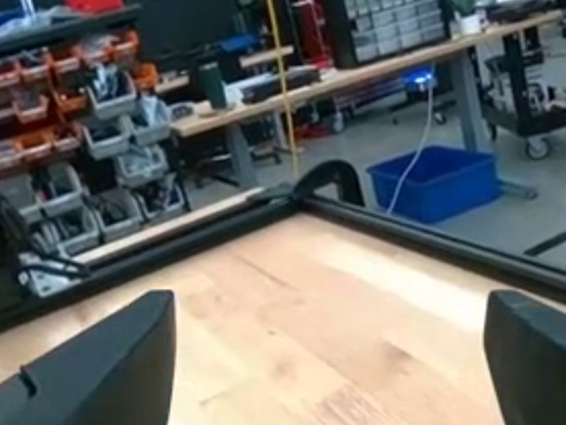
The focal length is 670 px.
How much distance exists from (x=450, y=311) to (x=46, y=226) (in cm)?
197.9

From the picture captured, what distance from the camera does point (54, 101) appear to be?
2.234m

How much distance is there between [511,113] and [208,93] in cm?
162.9

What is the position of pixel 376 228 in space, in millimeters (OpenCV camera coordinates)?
(96, 17, 695)

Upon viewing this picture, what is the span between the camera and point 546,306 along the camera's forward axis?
0.098 meters

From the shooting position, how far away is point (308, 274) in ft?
2.104

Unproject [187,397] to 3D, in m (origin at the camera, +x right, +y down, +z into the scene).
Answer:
(-0.069, 0.134, 0.482)

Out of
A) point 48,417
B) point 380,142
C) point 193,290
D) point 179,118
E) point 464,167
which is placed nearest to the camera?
point 48,417

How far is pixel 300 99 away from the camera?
2469 mm

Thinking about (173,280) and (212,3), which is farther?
(212,3)

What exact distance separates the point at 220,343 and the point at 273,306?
0.067m

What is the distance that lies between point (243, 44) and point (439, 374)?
4423mm

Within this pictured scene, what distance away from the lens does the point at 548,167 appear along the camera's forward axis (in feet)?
10.451

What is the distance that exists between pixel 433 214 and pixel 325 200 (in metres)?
2.180

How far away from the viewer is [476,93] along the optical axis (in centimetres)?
323.8

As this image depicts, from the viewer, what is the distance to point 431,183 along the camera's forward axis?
9.429 ft

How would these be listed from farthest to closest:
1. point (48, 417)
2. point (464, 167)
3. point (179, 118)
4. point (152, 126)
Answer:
1. point (464, 167)
2. point (179, 118)
3. point (152, 126)
4. point (48, 417)

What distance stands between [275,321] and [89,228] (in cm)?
189.8

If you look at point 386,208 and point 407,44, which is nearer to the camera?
point 407,44

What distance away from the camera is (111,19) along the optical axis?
225.3 centimetres

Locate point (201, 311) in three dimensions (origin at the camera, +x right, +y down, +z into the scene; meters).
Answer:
(-0.076, 0.092, 0.622)

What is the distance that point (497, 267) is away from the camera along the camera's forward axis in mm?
541

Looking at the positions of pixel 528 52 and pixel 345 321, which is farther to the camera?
pixel 528 52
